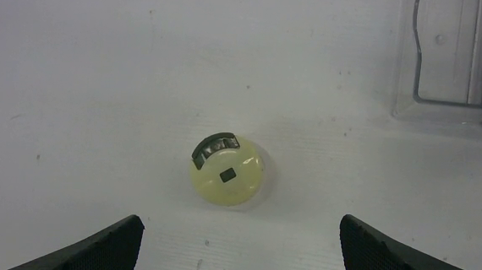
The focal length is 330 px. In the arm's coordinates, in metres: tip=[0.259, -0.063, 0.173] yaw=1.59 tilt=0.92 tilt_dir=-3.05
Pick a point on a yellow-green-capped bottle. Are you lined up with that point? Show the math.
Yellow-green-capped bottle: pixel (226, 169)
Spot straight below the gripper: (258, 224)
Error right in the image ~ -0.014 m
Error up in the image ~ 0.038 m
Image right, in the arm's axes = (cos(yaw), sin(yaw)) = (cos(1.59), sin(1.59)) = (-0.019, 1.000)
Image up, in the arm's axes = (-sin(yaw), cos(yaw)) = (-1.000, -0.019)
Move = error right * image right + error up * image up = -0.014 * (-0.019, 1.000) + 0.038 * (-1.000, -0.019) = (-0.038, -0.015) m
Goal = tip + move = (0.259, -0.063) + (-0.038, -0.015) = (0.221, -0.078) m
Length of the move = sqrt((-0.038)**2 + (-0.015)**2) = 0.041 m
Lined up (within 0.02 m)? 0.041 >= 0.02, so no
